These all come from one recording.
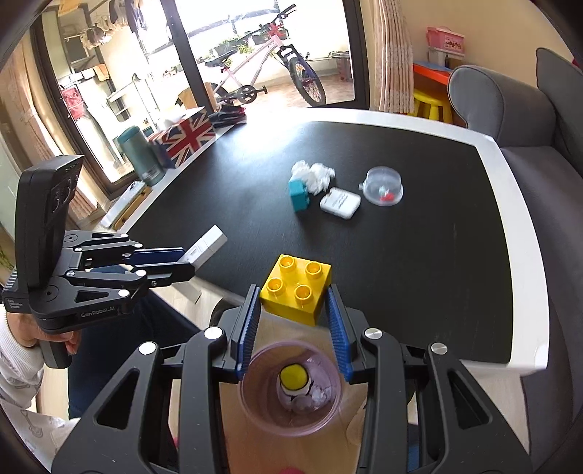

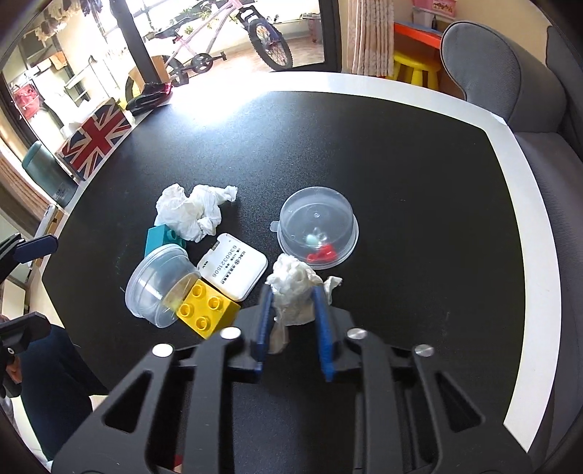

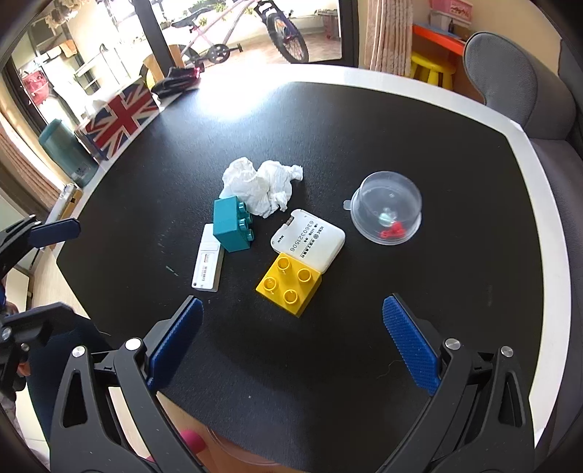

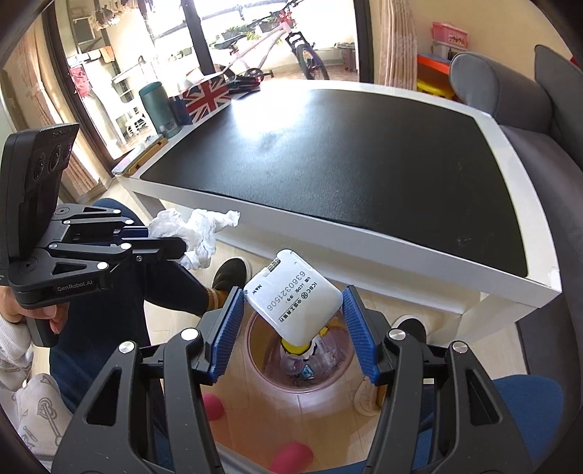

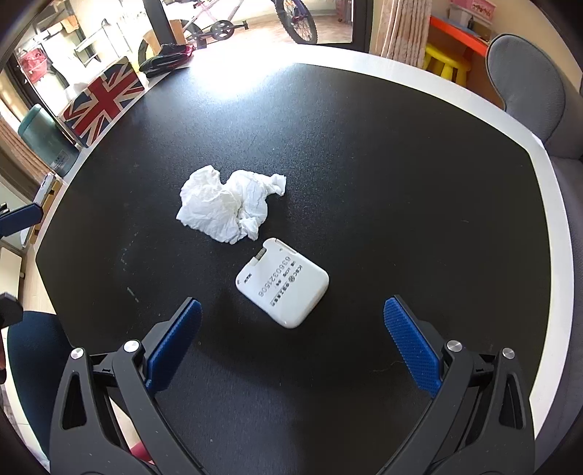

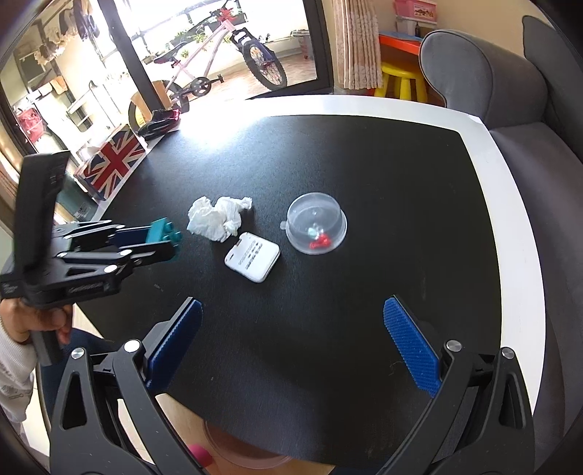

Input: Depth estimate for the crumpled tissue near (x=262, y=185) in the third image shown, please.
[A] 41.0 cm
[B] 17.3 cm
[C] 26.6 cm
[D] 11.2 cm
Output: [B] 17.3 cm
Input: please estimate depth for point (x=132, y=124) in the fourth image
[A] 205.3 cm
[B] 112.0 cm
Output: [A] 205.3 cm
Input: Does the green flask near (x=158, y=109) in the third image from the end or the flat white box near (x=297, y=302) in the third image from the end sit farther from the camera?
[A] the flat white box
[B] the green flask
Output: [B] the green flask
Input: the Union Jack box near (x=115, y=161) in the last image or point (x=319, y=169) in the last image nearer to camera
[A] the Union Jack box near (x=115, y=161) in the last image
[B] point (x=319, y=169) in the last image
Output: [B] point (x=319, y=169) in the last image
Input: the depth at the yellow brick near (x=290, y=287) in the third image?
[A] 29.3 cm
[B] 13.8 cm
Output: [B] 13.8 cm
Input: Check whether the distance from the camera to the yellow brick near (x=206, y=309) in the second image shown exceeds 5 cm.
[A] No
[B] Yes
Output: [B] Yes
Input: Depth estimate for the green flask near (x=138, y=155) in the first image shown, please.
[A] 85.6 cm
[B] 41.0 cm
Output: [B] 41.0 cm
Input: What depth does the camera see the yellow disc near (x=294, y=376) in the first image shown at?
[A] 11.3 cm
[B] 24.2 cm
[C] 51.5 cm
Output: [C] 51.5 cm
